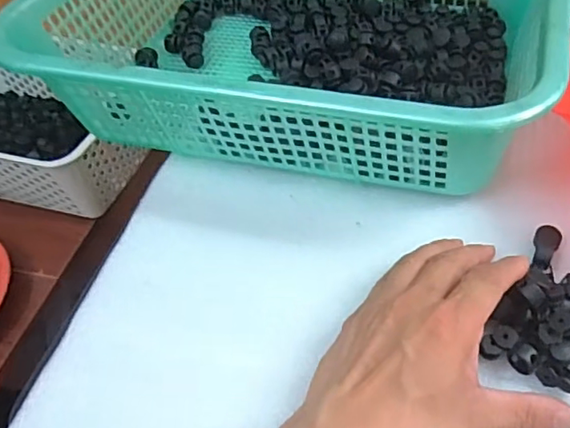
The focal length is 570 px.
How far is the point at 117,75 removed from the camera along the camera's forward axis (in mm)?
378

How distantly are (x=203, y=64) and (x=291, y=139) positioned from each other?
0.184 m

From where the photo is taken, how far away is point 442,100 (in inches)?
16.70

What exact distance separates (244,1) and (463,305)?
42.1 centimetres

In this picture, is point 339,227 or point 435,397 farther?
point 339,227

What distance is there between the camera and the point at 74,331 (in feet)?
1.217

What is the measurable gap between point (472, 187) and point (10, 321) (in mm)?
509

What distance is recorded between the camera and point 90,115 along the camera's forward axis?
1.457ft

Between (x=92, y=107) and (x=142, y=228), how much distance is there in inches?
3.80

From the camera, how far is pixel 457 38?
483 mm

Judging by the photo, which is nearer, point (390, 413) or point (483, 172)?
point (390, 413)

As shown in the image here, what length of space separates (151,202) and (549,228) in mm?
279

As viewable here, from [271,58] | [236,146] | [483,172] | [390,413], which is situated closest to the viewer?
[390,413]

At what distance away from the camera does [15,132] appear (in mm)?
830

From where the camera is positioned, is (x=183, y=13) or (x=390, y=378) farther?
(x=183, y=13)

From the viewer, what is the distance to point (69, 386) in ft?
1.144

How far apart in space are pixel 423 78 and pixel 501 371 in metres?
0.243

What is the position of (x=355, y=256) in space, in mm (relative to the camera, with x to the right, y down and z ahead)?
(48, 28, 380)

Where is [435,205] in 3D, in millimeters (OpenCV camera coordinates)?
(107, -6, 395)

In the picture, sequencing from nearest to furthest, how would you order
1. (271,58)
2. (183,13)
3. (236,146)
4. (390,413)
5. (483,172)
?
1. (390,413)
2. (483,172)
3. (236,146)
4. (271,58)
5. (183,13)

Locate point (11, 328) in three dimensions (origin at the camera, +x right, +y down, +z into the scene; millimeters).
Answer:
(-280, 119, 649)

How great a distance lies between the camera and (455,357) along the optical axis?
27.2 cm

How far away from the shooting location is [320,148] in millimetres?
391
